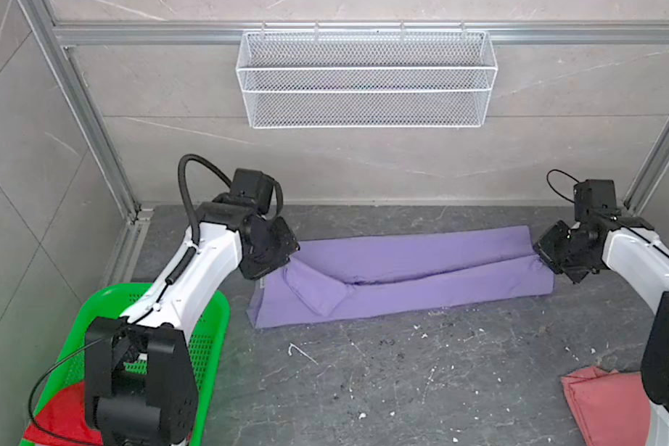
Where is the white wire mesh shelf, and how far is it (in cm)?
(447, 84), 89.8 cm
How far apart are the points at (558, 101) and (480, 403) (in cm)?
61.2
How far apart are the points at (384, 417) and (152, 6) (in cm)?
81.1
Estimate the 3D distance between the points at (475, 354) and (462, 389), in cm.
7.4
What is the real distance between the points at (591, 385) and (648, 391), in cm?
34.2
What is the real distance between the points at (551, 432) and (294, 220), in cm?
67.6
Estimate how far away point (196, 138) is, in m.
1.122
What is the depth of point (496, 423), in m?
0.902
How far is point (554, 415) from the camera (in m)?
0.915
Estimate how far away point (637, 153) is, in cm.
116.1
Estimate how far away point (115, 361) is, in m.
0.546
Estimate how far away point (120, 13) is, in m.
0.918
